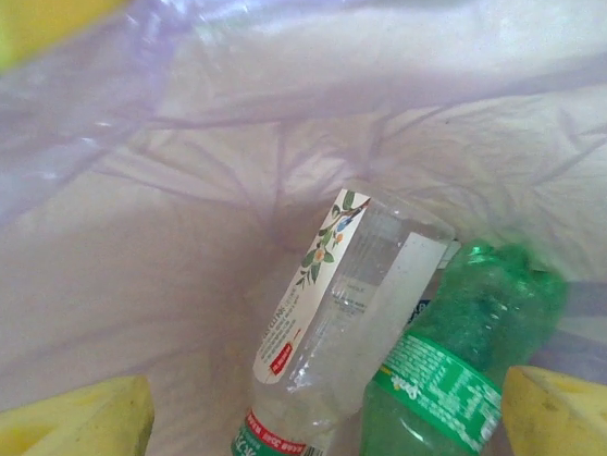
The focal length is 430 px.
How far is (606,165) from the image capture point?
5.53 inches

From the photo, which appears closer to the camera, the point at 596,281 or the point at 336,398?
the point at 596,281

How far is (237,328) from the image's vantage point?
1.076 feet

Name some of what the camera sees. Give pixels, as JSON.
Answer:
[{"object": "clear bottle", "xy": [332, 356]}]

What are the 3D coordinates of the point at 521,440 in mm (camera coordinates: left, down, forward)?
(-45, 44, 85)

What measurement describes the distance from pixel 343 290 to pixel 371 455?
0.084 metres

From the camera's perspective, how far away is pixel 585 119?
134mm

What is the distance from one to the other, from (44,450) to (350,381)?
0.205m

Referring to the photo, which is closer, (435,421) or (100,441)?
(100,441)

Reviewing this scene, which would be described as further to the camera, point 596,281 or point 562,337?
point 562,337

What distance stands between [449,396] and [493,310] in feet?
0.165

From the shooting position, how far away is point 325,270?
0.235 metres

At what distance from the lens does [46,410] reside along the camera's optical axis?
7.1 centimetres

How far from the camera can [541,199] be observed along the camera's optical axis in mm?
181

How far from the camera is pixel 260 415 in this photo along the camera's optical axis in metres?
0.244

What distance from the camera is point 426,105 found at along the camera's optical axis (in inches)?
6.46

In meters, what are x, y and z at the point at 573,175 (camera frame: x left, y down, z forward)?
(-0.102, -0.020, 0.155)

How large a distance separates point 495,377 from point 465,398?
0.022 metres
